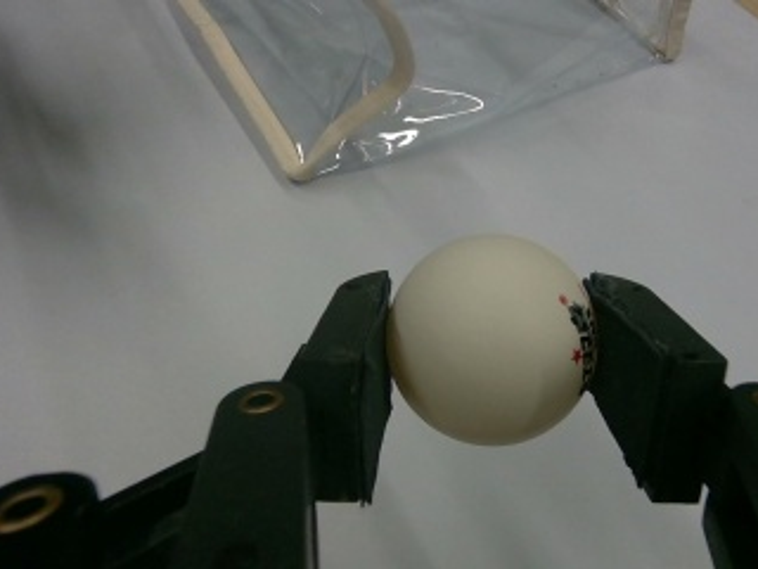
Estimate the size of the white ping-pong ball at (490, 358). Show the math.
Actual size ≈ 3.1 cm
Endpoints: (490, 235), (490, 444)
Size in pixels = 444 - 235 = 209 px
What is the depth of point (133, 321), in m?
0.190
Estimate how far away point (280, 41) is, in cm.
28.1
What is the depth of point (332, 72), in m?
0.272
